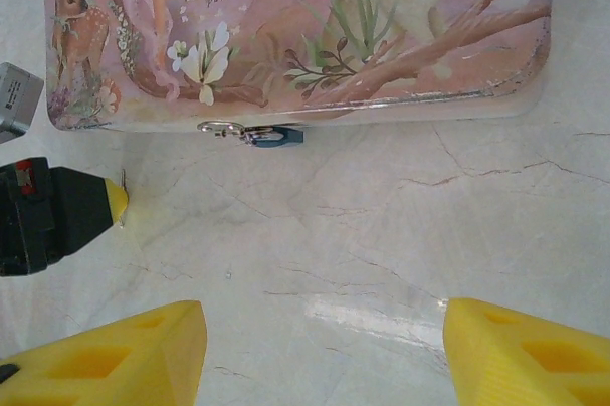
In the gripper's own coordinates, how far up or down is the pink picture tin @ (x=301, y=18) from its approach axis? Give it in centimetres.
You'd move 6.0 centimetres up.
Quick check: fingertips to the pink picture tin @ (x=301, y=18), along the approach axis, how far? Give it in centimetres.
It's 7.9 centimetres.
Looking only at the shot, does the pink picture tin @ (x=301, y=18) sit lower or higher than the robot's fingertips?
The pink picture tin @ (x=301, y=18) is higher in the shot.
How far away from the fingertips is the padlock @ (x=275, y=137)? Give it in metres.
0.117 metres in a straight line.
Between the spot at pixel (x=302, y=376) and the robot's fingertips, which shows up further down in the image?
The spot at pixel (x=302, y=376) is further down in the image.
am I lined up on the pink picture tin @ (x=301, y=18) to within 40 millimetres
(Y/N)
N.
